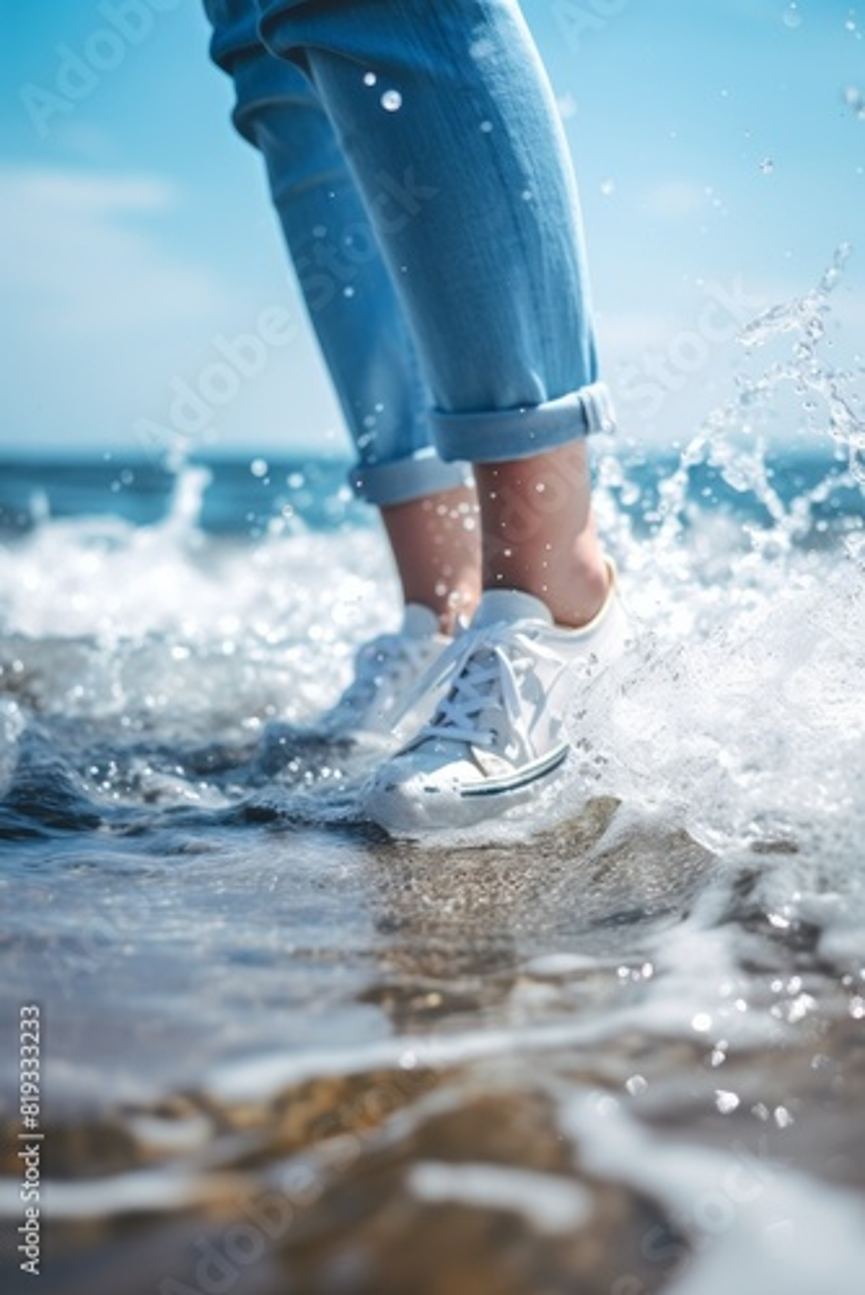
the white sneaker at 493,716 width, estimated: 0.11 metres
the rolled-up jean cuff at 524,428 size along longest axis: 0.13 metres
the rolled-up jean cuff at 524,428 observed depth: 1.49 metres
